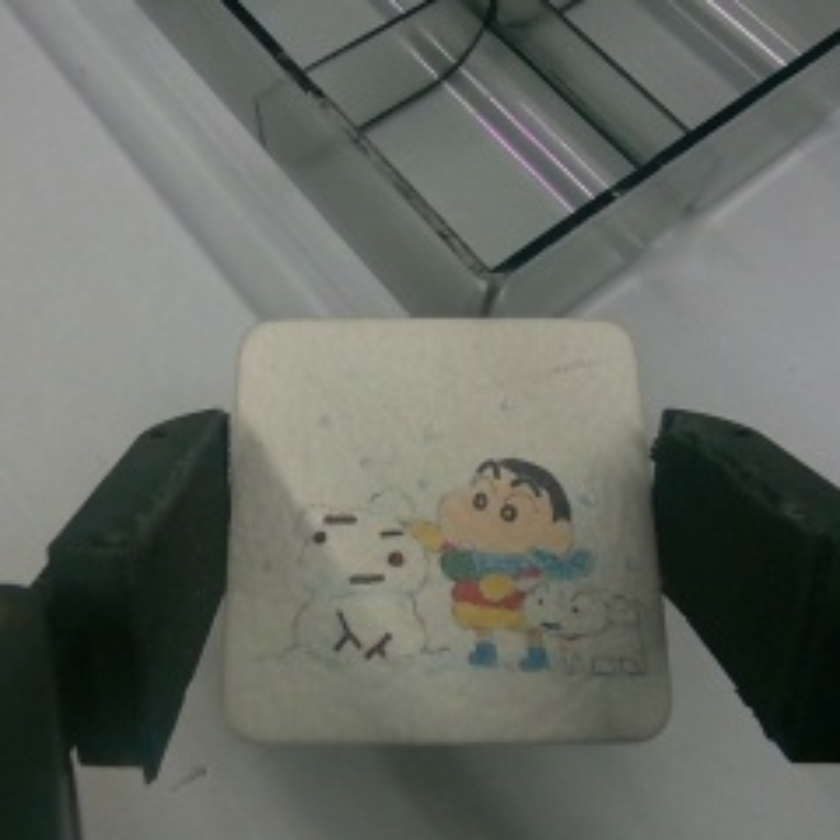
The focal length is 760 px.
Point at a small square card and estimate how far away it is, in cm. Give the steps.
Location: (446, 589)
Opposite edges: (232, 530), (649, 530)
Size in pixels = 649 - 232 = 417 px
Real size: about 5.0 cm
Depth = focal length * real size / size in pixels = 760 * 5.0 / 417 = 9.1 cm
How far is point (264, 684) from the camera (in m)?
0.087
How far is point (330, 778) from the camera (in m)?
0.127
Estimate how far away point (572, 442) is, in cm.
9.4
